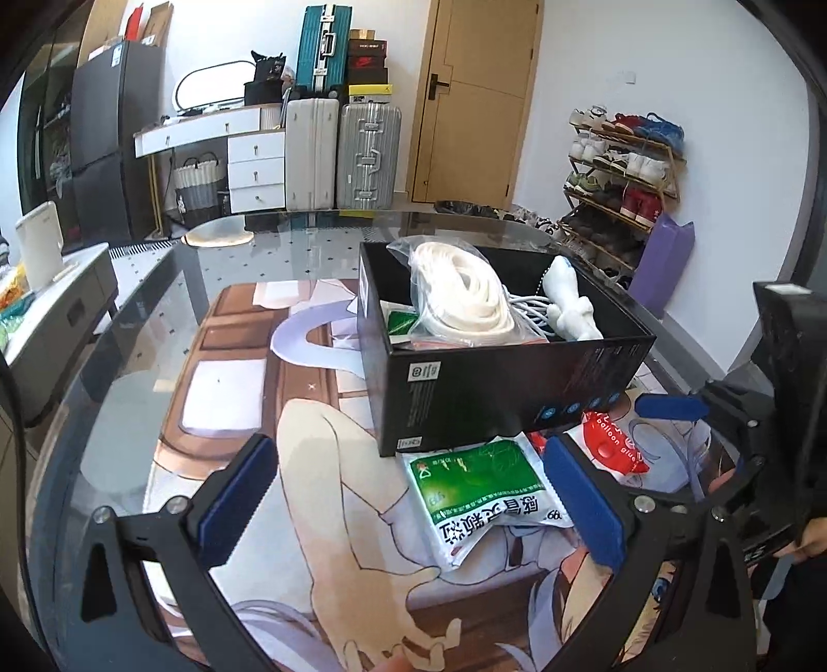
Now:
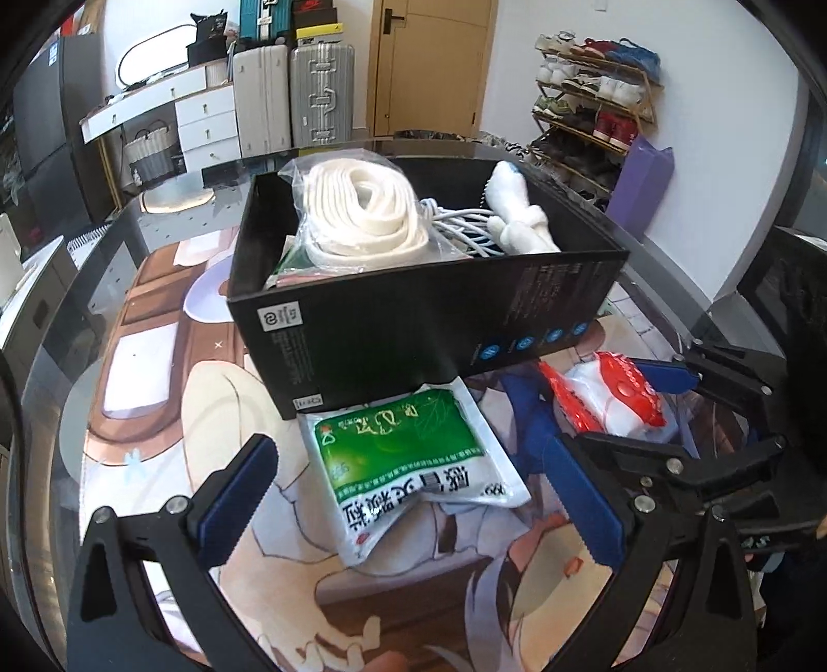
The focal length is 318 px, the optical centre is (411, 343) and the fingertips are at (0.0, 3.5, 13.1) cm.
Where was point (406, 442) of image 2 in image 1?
[489, 477]
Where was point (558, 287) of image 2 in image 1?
[604, 365]
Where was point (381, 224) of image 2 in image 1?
[482, 307]
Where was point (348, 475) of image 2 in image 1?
[444, 502]
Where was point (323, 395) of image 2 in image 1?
[422, 438]
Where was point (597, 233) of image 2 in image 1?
[632, 321]
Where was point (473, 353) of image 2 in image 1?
[537, 414]
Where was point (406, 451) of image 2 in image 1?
[490, 484]
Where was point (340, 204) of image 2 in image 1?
[451, 286]
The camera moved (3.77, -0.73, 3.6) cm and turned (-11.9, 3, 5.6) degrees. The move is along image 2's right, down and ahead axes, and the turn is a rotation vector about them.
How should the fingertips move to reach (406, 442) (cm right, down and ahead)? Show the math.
In image 1: (489, 477)
Lens distortion: too large to triangulate
Depth: about 12.2 cm
Right of the camera = (x - centre x) * depth / focal length = (406 - 411) * 12.2 / 318 = -0.2 cm
Down from the camera = (y - centre y) * depth / focal length = (442 - 343) * 12.2 / 318 = 3.8 cm
From the fingertips = (right, down, depth) - fingertips = (-0.2, 3.8, 12.2) - (0.0, 3.5, 13.1) = (-0.2, 0.3, -0.9) cm
Between the fingers? yes
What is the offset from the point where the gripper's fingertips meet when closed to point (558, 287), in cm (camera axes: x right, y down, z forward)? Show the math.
In image 1: (604, 365)
Lens distortion: too large to triangulate
Depth: about 12.7 cm
Right of the camera: about 6.4 cm
Down from the camera: about -2.5 cm
From the fingertips = (right, down, depth) - fingertips = (6.4, -2.5, 12.7) - (0.0, 3.5, 13.1) = (6.4, -6.0, -0.4) cm
Between the fingers? no
